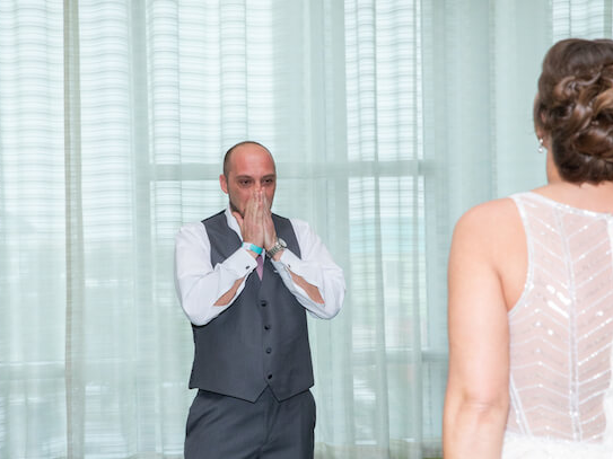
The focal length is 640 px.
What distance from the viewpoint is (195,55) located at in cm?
331

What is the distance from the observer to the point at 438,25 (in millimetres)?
3308

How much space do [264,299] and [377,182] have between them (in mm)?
1459

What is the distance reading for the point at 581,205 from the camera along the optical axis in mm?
973

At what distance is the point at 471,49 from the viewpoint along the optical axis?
331 cm

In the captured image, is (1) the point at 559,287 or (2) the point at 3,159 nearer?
(1) the point at 559,287

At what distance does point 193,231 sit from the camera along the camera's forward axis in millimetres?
2088

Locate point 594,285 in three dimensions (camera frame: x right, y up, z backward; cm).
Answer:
(43, -8, -95)

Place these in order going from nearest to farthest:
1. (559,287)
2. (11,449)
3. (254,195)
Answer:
(559,287) < (254,195) < (11,449)

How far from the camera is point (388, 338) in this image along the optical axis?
333 cm

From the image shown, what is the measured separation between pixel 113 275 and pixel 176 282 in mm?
1385

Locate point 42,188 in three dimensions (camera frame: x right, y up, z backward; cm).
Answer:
(-136, 21, -329)

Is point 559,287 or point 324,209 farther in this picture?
point 324,209

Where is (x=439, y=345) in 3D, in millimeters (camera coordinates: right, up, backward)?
(702, -613, -3349)

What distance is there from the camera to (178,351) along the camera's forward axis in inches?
128

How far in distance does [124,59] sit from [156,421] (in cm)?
187

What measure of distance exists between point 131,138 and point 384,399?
6.11ft

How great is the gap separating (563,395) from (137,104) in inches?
110

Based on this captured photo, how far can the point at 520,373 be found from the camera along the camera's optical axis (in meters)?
0.96

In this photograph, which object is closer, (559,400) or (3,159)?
(559,400)

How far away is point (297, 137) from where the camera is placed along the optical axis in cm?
331

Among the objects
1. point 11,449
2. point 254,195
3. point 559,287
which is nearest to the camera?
point 559,287

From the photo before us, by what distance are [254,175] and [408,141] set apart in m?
1.43
